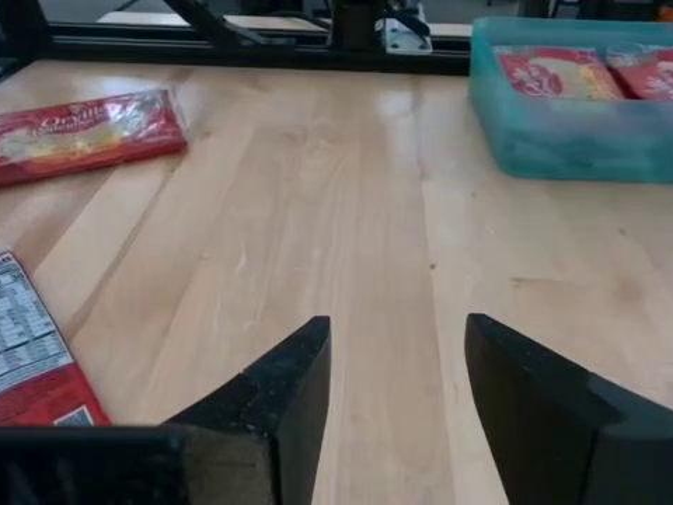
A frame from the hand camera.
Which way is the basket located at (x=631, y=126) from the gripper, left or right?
right
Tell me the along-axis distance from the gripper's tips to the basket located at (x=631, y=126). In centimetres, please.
21.4 cm
